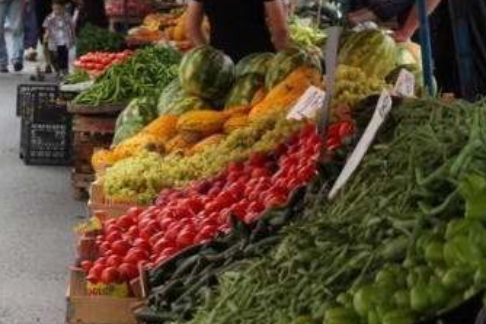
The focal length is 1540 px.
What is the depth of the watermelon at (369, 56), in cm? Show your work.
Opposite edges: (338, 54), (401, 54)
True size ≈ 31.6 cm
Size in pixels = 401 − 338 = 63 px
Distance = focal length × true size ÷ size in pixels = 1540 × 31.6 ÷ 63 = 772.4 cm
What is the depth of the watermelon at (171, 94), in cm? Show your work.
Opposite edges: (177, 77), (167, 113)
True size ≈ 21.1 cm
Size in pixels = √((177 − 167)² + (113 − 77)²) = 37 px
Distance = focal length × true size ÷ size in pixels = 1540 × 21.1 ÷ 37 = 878.2 cm
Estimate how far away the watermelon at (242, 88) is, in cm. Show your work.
Opposite edges: (255, 73), (225, 108)
True size ≈ 24.0 cm
Size in pixels = √((255 − 225)² + (108 − 73)²) = 46 px
Distance = focal length × true size ÷ size in pixels = 1540 × 24.0 ÷ 46 = 803.5 cm
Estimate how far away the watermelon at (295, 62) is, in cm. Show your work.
Opposite edges: (266, 72), (320, 54)
True size ≈ 28.8 cm
Size in pixels = √((320 − 266)² + (72 − 54)²) = 57 px
Distance = focal length × true size ÷ size in pixels = 1540 × 28.8 ÷ 57 = 778.1 cm
